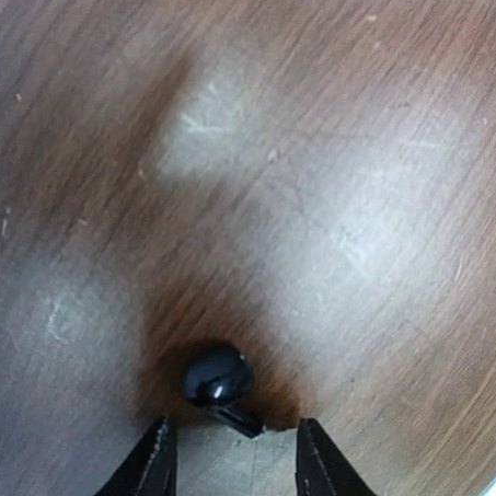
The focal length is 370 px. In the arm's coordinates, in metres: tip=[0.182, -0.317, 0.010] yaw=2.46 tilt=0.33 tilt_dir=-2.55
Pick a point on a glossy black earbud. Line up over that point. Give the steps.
Glossy black earbud: at (217, 380)
Spot straight below the gripper: (236, 435)
Error right in the image ~ -0.005 m
Error up in the image ~ 0.020 m
Image right, in the arm's axes = (cos(yaw), sin(yaw)) = (cos(2.46), sin(2.46)) = (-0.777, 0.630)
Image up, in the arm's axes = (-sin(yaw), cos(yaw)) = (-0.630, -0.777)
Move = error right * image right + error up * image up = -0.005 * (-0.777, 0.630) + 0.020 * (-0.630, -0.777) = (-0.009, -0.019) m
New position = tip + move = (0.182, -0.317) + (-0.009, -0.019) = (0.173, -0.336) m
Distance to move = sqrt((-0.009)**2 + (-0.019)**2) = 0.021 m
Lined up to begin with (within 0.02 m)? 0.021 >= 0.02, so no
